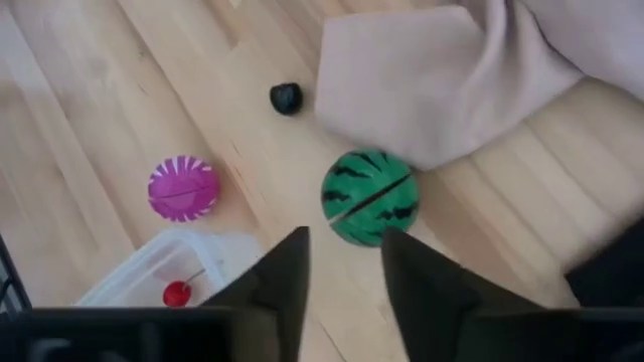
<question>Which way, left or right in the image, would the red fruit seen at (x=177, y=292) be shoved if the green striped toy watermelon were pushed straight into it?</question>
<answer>left</answer>
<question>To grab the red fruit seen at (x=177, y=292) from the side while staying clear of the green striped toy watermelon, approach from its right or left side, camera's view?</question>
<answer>left</answer>
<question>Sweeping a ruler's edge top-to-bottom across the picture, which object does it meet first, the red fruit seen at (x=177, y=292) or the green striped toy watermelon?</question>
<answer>the green striped toy watermelon</answer>
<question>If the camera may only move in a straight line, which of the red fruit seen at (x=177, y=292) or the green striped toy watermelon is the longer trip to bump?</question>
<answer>the red fruit</answer>
